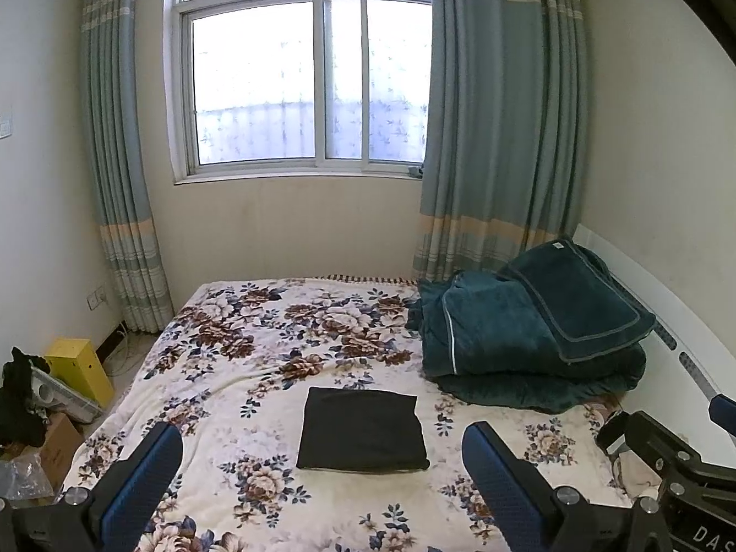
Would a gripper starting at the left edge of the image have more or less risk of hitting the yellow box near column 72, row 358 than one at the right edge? more
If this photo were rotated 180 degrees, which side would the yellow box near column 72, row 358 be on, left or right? right
